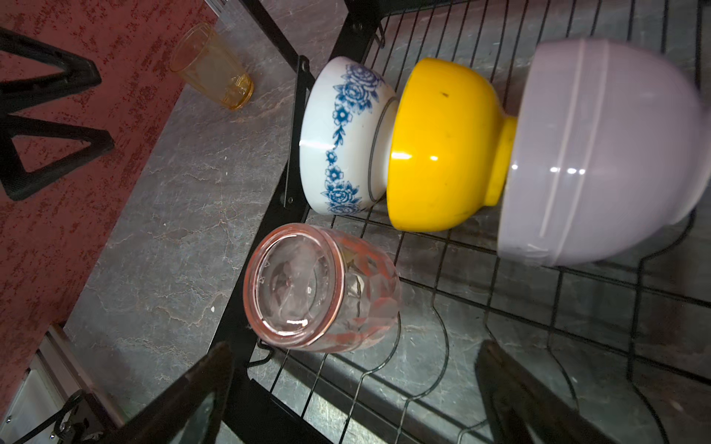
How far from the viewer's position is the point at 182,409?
71 millimetres

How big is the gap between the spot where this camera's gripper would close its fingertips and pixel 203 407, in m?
0.050

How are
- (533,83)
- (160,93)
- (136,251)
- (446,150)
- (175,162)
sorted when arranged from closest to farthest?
(533,83) → (446,150) → (136,251) → (175,162) → (160,93)

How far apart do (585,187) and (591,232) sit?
0.021m

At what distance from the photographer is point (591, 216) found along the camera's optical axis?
0.101 meters

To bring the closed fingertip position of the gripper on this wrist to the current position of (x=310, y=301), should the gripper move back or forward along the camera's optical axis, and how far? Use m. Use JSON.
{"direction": "forward", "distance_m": 0.034}

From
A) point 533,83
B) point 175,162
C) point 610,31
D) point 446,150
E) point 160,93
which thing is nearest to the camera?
point 533,83

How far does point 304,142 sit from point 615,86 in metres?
0.144

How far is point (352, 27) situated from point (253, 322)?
27.4 cm

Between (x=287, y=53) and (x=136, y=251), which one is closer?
(x=287, y=53)

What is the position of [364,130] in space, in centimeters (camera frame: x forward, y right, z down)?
(15.8, 0.9, -5.1)

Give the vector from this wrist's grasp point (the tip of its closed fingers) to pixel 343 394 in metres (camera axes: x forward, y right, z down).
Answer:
(0.119, -0.005, 0.092)

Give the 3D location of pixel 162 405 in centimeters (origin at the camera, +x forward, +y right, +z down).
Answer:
(6.7, -5.1, 4.8)

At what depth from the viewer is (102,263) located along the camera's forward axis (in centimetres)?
44.7

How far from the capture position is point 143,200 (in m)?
0.455

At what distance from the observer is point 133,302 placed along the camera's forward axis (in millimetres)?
376

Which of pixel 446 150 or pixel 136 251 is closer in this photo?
pixel 446 150

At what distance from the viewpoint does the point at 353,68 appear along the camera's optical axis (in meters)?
0.167

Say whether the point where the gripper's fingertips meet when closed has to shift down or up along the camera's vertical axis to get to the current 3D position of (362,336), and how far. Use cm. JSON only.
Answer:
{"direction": "down", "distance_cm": 1.9}

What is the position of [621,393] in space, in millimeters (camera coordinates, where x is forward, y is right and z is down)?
(149, 162, 100)

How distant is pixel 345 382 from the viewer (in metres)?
0.215

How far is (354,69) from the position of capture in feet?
0.546

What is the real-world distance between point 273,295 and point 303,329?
0.026 metres

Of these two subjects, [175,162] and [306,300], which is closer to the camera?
[306,300]

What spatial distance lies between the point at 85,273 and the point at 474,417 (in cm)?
68.5

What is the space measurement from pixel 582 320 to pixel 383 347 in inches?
5.52

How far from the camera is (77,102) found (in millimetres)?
443
